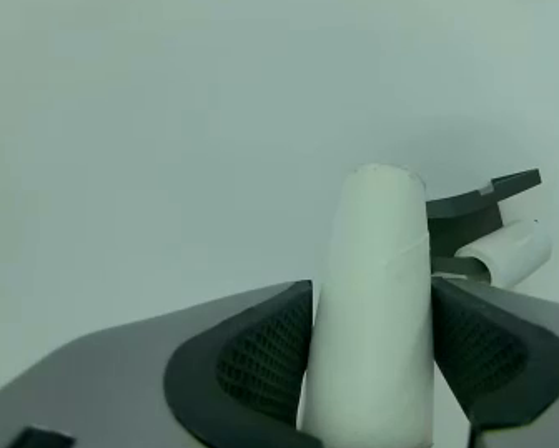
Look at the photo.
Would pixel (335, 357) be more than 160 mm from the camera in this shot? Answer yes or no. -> No.
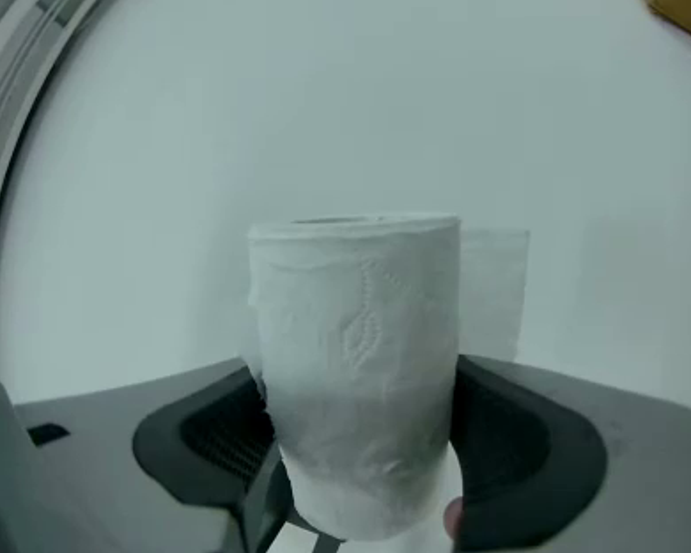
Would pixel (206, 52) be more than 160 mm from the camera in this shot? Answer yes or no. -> Yes.
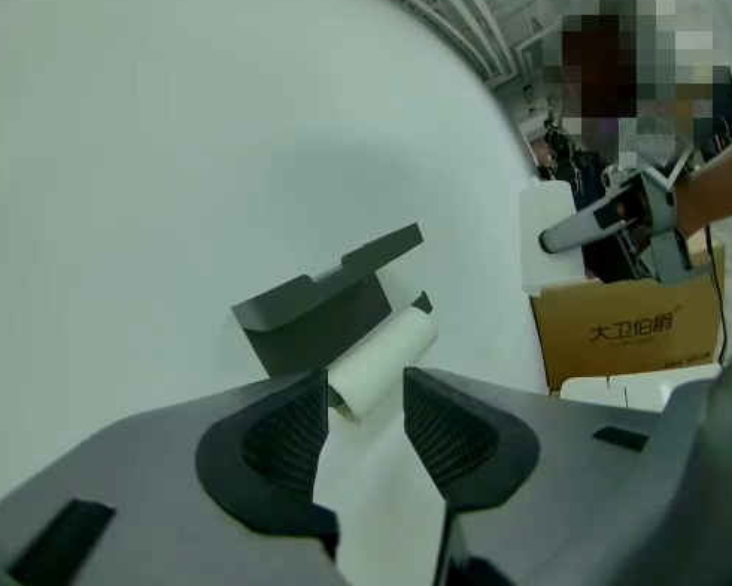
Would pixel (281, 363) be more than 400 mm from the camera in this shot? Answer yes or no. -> No.
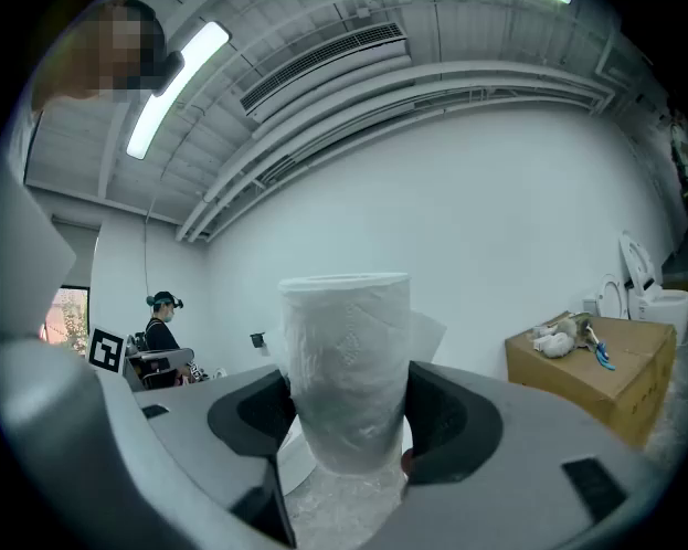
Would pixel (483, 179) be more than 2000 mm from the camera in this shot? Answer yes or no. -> No.
